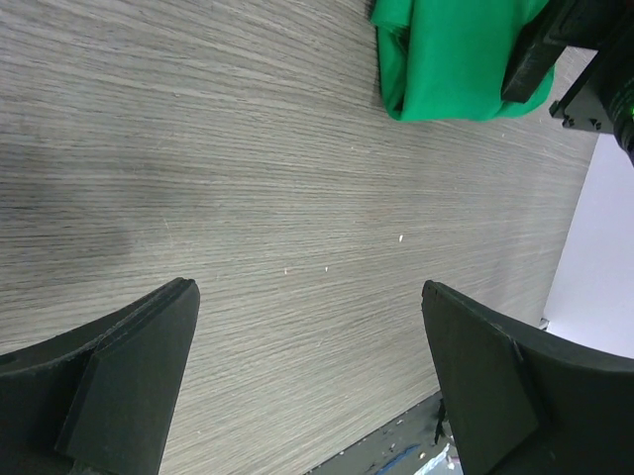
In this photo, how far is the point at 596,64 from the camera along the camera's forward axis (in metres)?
0.232

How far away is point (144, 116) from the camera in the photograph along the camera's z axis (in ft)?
0.498

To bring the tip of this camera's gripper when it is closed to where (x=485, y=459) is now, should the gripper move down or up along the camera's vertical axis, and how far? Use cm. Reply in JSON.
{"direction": "down", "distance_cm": 3.6}

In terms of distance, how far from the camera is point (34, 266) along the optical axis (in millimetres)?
140

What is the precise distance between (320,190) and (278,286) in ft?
0.201

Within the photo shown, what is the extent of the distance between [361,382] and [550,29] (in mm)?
281

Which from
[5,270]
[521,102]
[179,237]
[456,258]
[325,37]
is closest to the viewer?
[5,270]

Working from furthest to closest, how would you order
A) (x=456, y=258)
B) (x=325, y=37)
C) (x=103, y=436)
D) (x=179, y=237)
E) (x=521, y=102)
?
(x=456, y=258), (x=521, y=102), (x=325, y=37), (x=179, y=237), (x=103, y=436)

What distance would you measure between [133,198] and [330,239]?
123mm

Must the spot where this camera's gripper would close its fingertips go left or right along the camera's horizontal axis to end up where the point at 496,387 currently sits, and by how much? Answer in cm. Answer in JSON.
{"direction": "right", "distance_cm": 4.4}

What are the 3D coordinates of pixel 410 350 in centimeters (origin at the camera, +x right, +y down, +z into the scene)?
(8.8, 10.6, 36.9)

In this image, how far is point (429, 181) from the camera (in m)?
0.310

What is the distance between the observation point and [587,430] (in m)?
0.061

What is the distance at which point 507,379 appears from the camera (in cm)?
8.4

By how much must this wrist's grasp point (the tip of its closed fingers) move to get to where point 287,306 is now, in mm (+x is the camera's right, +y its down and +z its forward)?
(-15, 22, 88)

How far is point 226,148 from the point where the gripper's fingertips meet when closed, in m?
0.078

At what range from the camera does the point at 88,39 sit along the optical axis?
0.435ft

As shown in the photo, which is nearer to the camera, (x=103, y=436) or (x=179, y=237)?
(x=103, y=436)

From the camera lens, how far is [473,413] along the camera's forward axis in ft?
0.332

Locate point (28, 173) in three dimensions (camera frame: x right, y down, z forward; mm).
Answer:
(-99, -23, 131)

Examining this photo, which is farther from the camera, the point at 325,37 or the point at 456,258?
the point at 456,258

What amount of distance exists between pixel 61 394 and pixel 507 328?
0.095 metres

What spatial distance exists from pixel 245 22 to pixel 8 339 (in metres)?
0.158

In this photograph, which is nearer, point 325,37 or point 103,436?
point 103,436

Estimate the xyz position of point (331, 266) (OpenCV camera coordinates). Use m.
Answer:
(0.009, 0.018, 0.255)

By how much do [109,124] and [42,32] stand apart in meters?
0.033

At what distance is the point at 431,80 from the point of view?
0.227m
